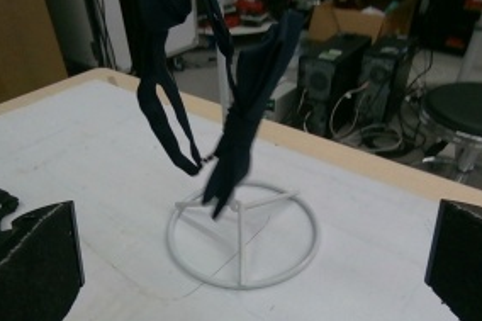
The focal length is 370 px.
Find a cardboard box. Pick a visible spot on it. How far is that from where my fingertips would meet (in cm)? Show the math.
Where the fingertips would meet: pixel (243, 221), depth: about 11.2 cm
Cardboard box: pixel (331, 19), depth: about 232.3 cm
Ahead = object depth - fingertip depth = 232.3 - 11.2 = 221.1 cm
Right of the fingertips: about 73.7 cm
Down from the fingertips: about -114.7 cm
Total distance = sqrt(ahead^2 + right^2 + down^2) = sqrt(221.1^2 + 73.7^2 + (-114.7)^2) = 259.8 cm
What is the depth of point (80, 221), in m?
0.360
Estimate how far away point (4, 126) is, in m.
0.536
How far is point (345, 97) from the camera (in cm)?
161.5
